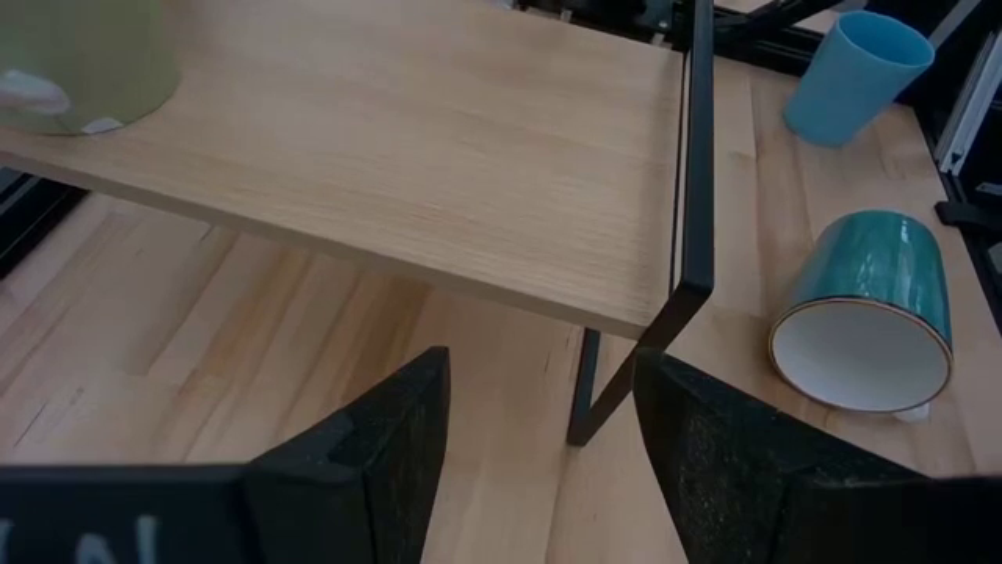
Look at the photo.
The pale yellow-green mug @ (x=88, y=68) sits 19.0 cm from the camera.
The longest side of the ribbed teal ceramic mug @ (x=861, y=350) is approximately 14.1 cm.
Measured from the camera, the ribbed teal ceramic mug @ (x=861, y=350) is 32.0 cm away.
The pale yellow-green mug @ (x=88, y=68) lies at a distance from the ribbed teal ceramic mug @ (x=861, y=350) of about 42.5 cm.
